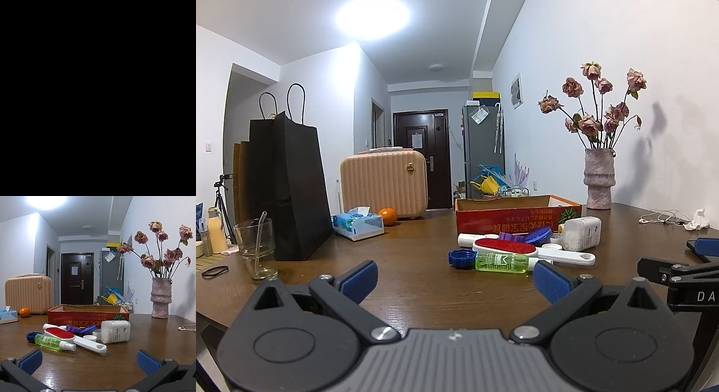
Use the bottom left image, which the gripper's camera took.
> Verify: width of the white jar seen at <116, 332> > 22 centimeters? Reply YES or NO.
NO
> What's the z-distance of the green spray bottle seen at <51, 342> from the camera (centimetres)? No need to be exact.
38
> Which is at less depth: the open red cardboard box seen at <88, 316> or the blue cap seen at <31, 335>?
blue cap
> What distance separates the white jar seen at <116, 332> from the camera (centimetres)? No need to be exact.
43
